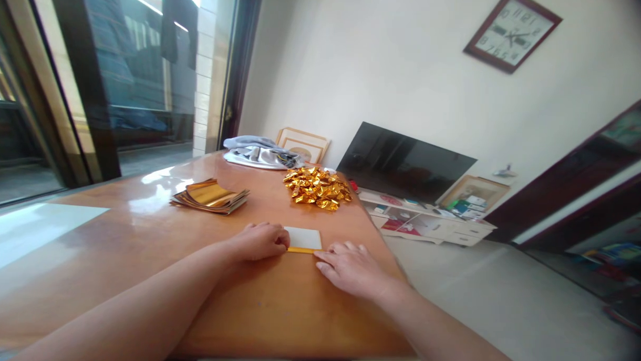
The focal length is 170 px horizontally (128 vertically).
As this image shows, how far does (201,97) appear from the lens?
1.248 meters

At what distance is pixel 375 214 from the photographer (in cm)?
158.6

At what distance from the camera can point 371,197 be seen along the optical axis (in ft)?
5.471

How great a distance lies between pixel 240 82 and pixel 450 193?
2573 millimetres

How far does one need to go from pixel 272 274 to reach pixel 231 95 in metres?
1.468

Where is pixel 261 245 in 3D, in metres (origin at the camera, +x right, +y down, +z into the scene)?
(-0.104, 0.153, 0.289)

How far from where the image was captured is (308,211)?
23.97 inches

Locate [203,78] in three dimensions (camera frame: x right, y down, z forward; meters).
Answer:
(-0.770, -0.882, 1.176)

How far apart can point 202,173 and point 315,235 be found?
1.621 m

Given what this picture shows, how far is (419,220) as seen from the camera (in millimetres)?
1834

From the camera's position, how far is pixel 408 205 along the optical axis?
68.61 inches

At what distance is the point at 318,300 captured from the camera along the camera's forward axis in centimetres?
27.4

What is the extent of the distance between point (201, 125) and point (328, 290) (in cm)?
164.3

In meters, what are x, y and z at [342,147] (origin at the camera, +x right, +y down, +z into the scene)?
(0.329, -0.627, 2.503)

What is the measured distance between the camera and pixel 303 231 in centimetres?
44.9

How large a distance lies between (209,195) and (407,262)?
6.770 feet

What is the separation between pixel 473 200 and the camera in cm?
200.7
